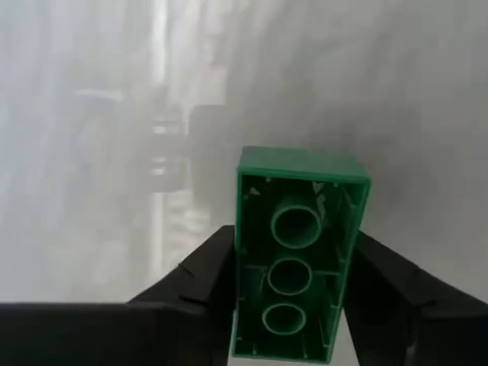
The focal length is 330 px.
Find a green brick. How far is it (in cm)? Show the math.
Pixel: (302, 203)
Edges: (235, 250), (351, 259)
Apparent size = sqrt((351 - 235)^2 + (259 - 250)^2) = 116 px
Physical size ≈ 2.9 cm
Distance = focal length * physical size / apparent size = 330 * 2.9 / 116 = 8.2 cm
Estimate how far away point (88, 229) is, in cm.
12.6
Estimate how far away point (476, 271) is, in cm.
12.7
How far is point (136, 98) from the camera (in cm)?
10.8
